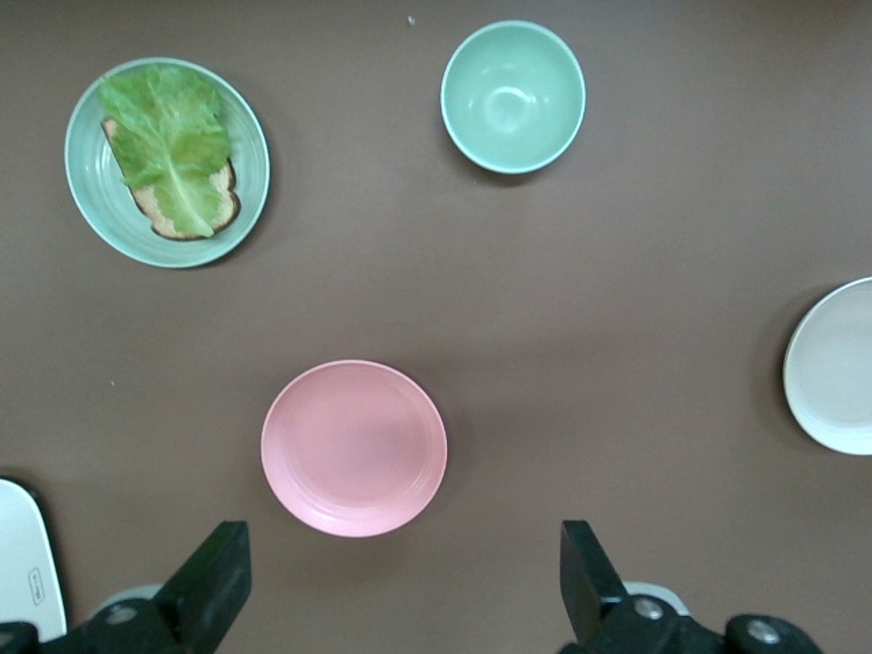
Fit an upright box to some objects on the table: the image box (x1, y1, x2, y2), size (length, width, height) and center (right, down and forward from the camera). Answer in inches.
green bowl: [440, 20, 586, 174]; [5.5, 5.2, 1.4]; [2.9, -8.8, 20.5] in
green plate: [64, 57, 270, 268]; [8.0, 7.8, 0.7]; [-10.6, -6.5, 21.1] in
pink plate: [262, 361, 447, 537]; [7.6, 7.6, 0.7]; [-3.5, 5.3, 22.9] in

